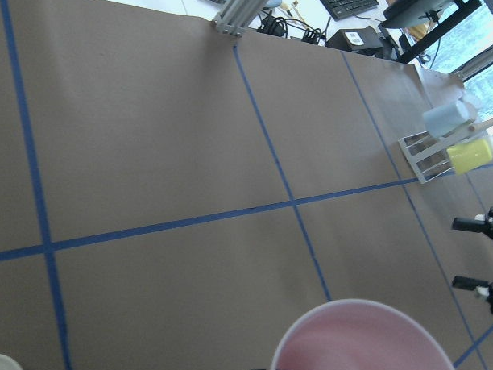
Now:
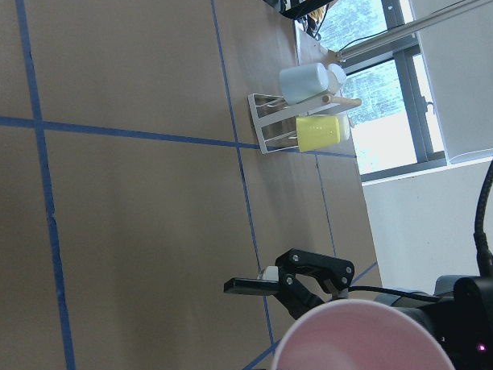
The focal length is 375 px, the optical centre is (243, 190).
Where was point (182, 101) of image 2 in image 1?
[357, 161]
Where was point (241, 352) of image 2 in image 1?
[452, 347]
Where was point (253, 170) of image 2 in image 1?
[419, 199]
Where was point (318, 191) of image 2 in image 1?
[477, 204]
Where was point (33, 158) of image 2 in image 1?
[296, 222]
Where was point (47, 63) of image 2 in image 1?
[286, 163]
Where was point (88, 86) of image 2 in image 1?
[307, 170]
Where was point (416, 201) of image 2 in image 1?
out of view
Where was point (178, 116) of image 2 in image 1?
[358, 172]
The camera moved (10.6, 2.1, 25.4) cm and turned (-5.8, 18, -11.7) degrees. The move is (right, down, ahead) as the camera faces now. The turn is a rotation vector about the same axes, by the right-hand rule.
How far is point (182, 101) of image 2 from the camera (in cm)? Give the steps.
In image 1: (357, 161)
Lens distortion: small
Corrected for the turn = (357, 161) rotated by (5.8, -18, 11.7) degrees = (244, 136)
Disparity in x = 244 − 182 = 62 px
Pixels from centre = 244 − 243 = 1 px
Depth = (focal length × move right − pixels from centre × move ahead) / disparity = (375 × 10.6 − 1 × 25.4) / 62 = (3975 − 25.4) / 62 = 3949.6 / 62 = 63.7 cm
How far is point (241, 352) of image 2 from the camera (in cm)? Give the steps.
In image 1: (452, 347)
Lens distortion: small
Corrected for the turn = (452, 347) rotated by (5.8, -18, 11.7) degrees = (286, 314)
Disparity in x = 286 − 241 = 45 px
Pixels from centre = 286 − 243 = 43 px
Depth = (focal length × move right − pixels from centre × move ahead) / disparity = (375 × 10.6 − 43 × 25.4) / 45 = (3975 − 1092.2) / 45 = 2882.8 / 45 = 64.1 cm
